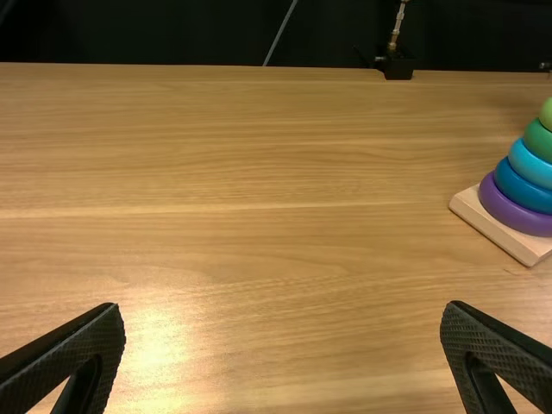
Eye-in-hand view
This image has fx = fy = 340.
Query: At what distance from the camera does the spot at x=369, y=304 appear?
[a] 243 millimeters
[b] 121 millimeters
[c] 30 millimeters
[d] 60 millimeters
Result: a
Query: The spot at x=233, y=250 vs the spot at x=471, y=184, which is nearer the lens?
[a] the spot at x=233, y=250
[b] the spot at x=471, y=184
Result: a
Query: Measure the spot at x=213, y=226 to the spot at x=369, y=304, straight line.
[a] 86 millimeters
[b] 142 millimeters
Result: b
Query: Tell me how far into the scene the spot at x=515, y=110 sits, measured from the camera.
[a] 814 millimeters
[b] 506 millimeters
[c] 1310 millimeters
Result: b
